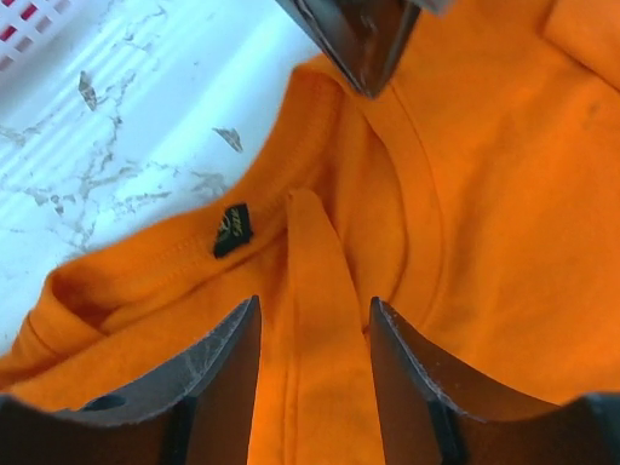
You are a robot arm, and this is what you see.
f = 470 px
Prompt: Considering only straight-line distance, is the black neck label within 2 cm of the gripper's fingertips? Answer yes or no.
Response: No.

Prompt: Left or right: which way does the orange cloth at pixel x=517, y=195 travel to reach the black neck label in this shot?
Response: Left.

